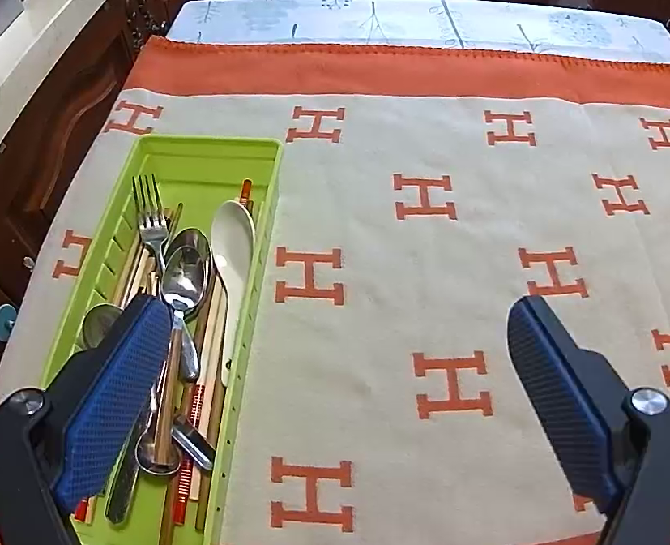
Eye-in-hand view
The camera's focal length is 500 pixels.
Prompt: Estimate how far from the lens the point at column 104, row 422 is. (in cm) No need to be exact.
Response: 9 centimetres

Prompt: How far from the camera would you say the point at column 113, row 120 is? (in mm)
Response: 413 millimetres

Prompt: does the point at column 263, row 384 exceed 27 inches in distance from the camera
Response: No

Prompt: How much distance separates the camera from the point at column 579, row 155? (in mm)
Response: 394 millimetres

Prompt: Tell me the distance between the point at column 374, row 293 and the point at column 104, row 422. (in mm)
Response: 259 millimetres

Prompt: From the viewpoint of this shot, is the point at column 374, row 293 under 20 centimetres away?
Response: No

